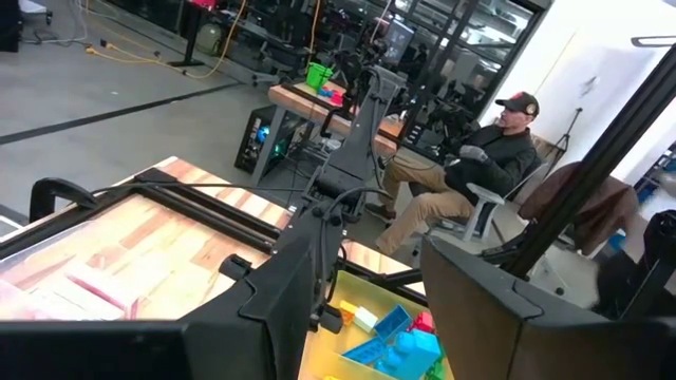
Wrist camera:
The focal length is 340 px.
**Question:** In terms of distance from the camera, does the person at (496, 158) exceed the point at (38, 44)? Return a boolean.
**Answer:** False

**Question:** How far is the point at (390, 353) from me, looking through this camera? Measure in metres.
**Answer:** 0.481 metres

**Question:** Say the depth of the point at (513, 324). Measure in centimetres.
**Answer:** 5.9 centimetres

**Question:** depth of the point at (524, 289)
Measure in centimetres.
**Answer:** 6.8 centimetres

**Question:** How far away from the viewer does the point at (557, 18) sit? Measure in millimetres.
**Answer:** 3749 millimetres

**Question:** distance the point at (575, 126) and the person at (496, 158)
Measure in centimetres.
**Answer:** 268.3 centimetres

